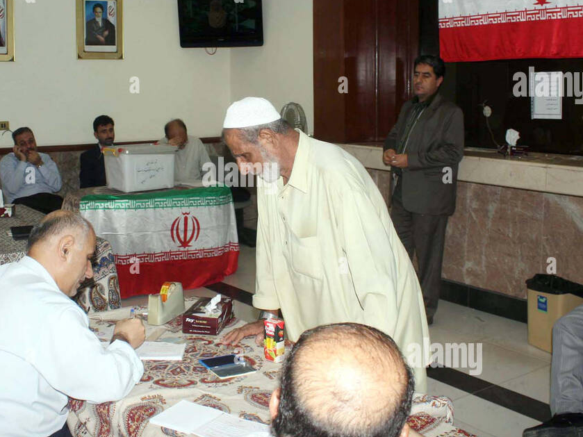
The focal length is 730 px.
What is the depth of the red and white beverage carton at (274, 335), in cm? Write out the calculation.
Edge pixels: (274, 314), (274, 362)
True size: about 15.7 cm
Size in pixels = 362 - 314 = 48 px
Distance from the camera = focal length * true size / size in pixels = 730 * 15.7 / 48 = 238.8 cm
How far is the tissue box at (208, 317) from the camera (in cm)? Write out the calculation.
Edge pixels: (182, 315), (234, 315)
True size: about 18.7 cm
Size in pixels = 234 - 182 = 52 px
Distance from the camera = focal length * true size / size in pixels = 730 * 18.7 / 52 = 262.5 cm
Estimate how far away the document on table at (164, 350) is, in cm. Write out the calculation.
Edge pixels: (136, 351), (185, 351)
True size: about 16.3 cm
Size in pixels = 185 - 136 = 49 px
Distance from the camera = focal length * true size / size in pixels = 730 * 16.3 / 49 = 242.8 cm
